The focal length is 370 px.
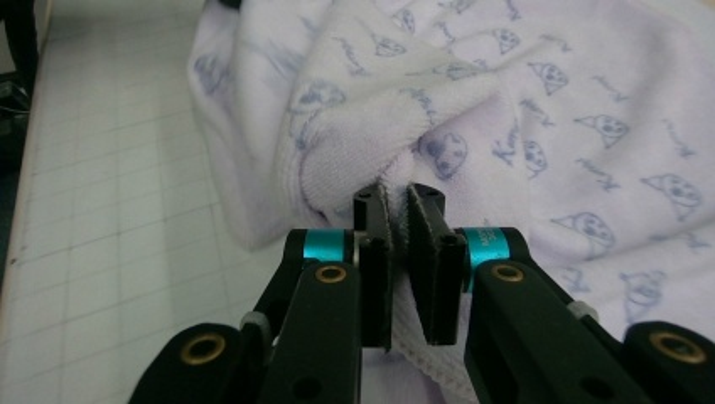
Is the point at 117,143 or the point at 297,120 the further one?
the point at 117,143

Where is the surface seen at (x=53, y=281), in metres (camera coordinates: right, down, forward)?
(-0.145, 0.038, 0.173)

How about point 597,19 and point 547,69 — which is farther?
point 597,19

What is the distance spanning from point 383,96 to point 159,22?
25.2 cm

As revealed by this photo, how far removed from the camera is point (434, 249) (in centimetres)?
7.9

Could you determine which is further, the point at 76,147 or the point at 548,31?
the point at 548,31

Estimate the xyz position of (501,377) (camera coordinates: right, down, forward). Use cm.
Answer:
(2.5, 3.0, 6.2)

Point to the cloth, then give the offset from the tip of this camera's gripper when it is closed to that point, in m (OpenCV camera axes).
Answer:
(547,101), offset (0.113, -0.070, 0.121)

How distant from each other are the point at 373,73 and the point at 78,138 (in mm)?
188

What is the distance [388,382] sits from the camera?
147 mm

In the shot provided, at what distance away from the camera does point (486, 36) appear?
0.273m

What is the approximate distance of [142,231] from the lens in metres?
0.187

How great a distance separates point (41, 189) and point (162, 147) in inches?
2.64

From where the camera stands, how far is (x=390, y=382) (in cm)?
14.7

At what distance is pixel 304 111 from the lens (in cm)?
14.5

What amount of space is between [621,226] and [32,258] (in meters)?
0.295

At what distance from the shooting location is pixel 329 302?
63 millimetres

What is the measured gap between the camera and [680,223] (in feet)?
0.607
